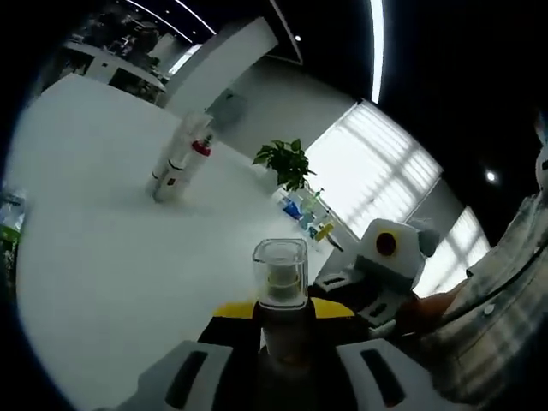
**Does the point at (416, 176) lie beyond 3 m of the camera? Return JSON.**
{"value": false}

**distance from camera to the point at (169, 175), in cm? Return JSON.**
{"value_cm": 27.1}

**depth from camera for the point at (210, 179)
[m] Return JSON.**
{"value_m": 0.571}

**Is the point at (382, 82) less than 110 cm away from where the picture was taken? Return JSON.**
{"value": false}

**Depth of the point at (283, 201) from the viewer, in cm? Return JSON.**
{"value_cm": 110.0}

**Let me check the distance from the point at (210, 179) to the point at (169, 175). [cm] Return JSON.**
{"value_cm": 30.8}

